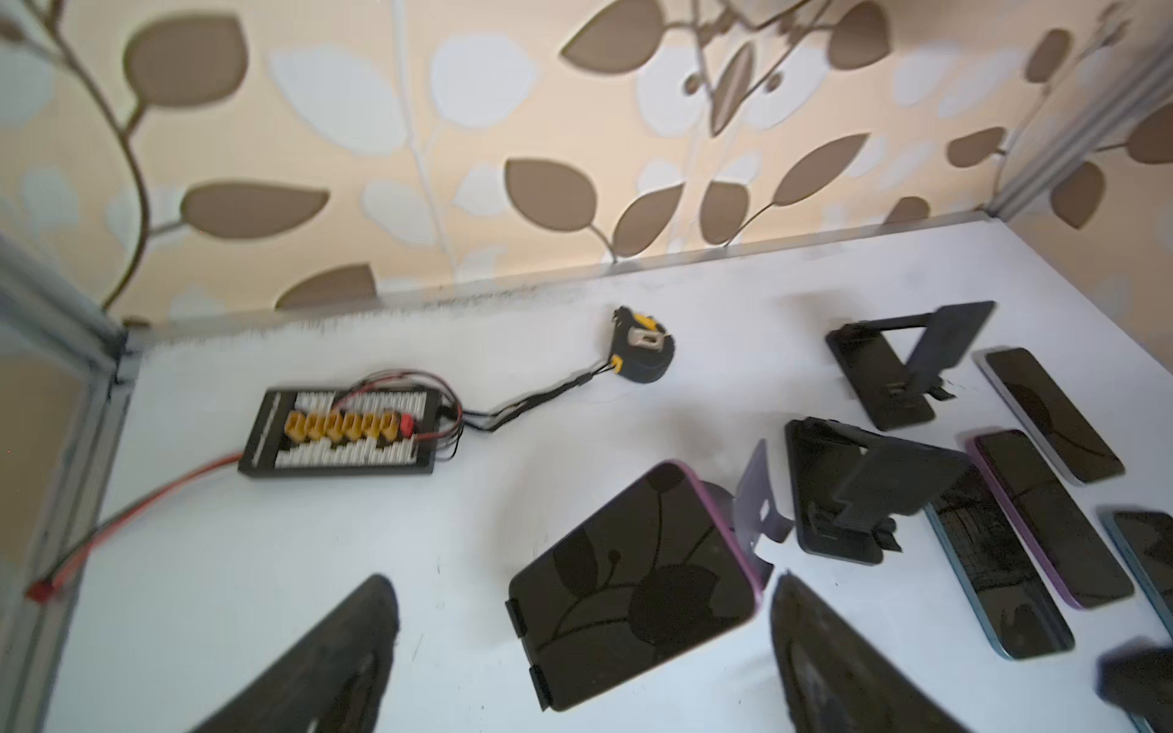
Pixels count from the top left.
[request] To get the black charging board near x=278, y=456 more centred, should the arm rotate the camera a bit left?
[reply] yes
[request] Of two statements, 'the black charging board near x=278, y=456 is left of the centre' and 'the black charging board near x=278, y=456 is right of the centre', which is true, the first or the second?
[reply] the first
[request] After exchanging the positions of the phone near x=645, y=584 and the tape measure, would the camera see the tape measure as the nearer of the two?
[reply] yes
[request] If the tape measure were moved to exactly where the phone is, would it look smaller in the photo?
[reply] no
